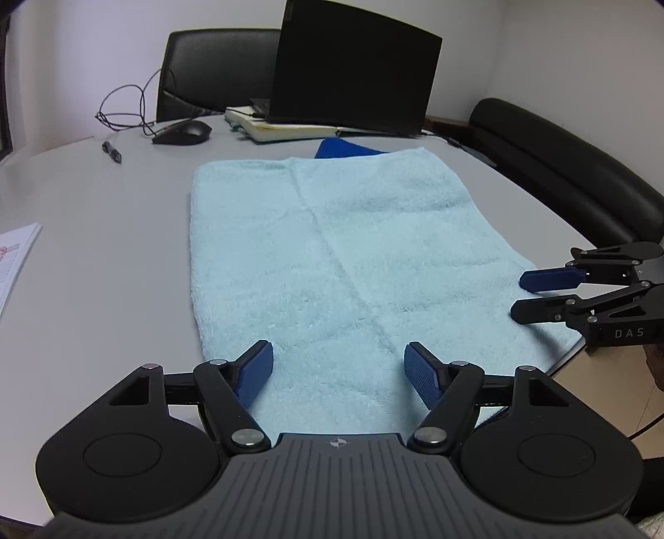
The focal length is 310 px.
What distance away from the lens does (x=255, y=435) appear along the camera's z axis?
0.203 feet

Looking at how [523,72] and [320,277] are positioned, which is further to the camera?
[523,72]

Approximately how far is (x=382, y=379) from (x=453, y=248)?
151 millimetres

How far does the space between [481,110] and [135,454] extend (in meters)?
2.64

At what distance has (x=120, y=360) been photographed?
145 millimetres

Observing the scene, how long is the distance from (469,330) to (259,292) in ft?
0.48

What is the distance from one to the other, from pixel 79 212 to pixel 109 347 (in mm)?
214

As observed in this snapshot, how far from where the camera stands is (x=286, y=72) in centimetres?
40.2

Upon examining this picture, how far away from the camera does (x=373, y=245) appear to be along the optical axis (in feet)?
0.85

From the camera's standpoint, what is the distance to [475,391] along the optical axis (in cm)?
8.3

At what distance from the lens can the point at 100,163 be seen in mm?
353

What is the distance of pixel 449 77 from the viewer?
74.10 inches

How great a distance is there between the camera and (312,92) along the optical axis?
440 millimetres

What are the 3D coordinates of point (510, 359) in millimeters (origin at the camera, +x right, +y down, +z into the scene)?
(117, 59, 186)

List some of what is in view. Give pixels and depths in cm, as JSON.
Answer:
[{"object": "grey table", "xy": [104, 257], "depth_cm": 20.6}]

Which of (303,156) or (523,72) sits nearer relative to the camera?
(303,156)

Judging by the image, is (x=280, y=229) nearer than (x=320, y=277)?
No

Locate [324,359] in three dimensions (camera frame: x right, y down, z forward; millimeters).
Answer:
(-9, 49, 172)
